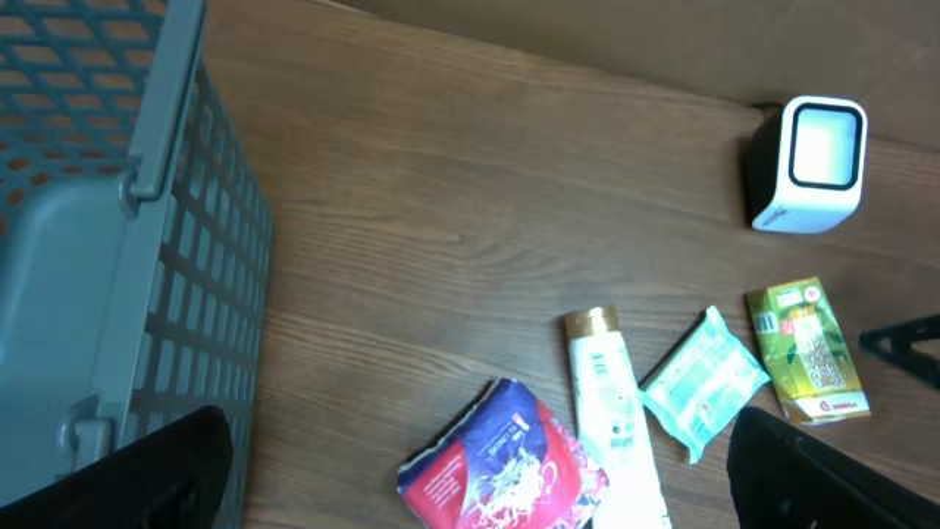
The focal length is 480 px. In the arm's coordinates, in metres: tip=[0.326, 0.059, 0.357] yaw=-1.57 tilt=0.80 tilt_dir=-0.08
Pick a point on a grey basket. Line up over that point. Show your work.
Grey basket: pixel (135, 212)
Going straight down, the gripper lands at: (434, 433)
Offset right in the image ≈ -0.135 m
Offset up in the image ≈ 0.086 m
Image right, in the arm's axes = (cos(yaw), sin(yaw)) = (cos(-1.57), sin(-1.57)) = (0.001, -1.000)
Image up, in the arm's axes = (-sin(yaw), cos(yaw)) = (1.000, 0.001)
Move = offset right * image right + offset up * image up = -0.135 * (0.001, -1.000) + 0.086 * (1.000, 0.001) = (0.086, 0.135) m
New position = tip + move = (0.326, 0.059) + (0.086, 0.135) = (0.412, 0.194) m
Distance to move = sqrt(0.086^2 + 0.135^2) = 0.160 m
Lined up before moving (within 0.02 m)? 0.160 >= 0.02, so no
